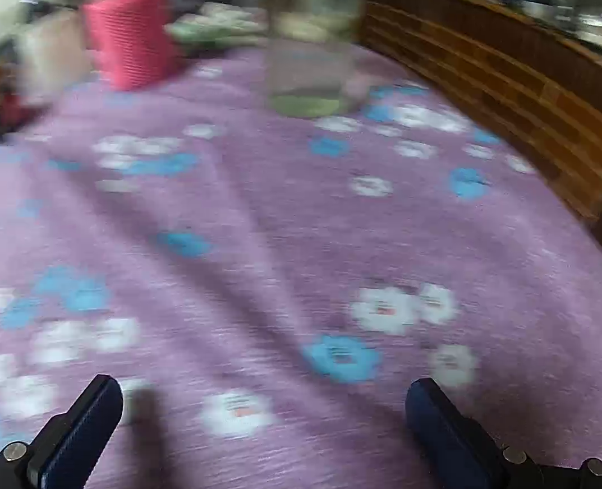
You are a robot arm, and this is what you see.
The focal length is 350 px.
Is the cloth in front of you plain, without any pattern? No, it is patterned with flowers.
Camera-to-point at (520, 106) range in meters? Approx. 0.614 m
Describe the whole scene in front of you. A wrinkled purple cloth with white and blue flowers covers most of the view, with my gripper's dark fingers at the bottom corners. Towards the back stand a clear glass container and a bright pink object, along with some blurry items. A brown slatted surface runs along the right side.
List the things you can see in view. I can see a purple flowered cloth, a clear glass container, a bright pink object, a brown slatted surface and the dark tips of my gripper.
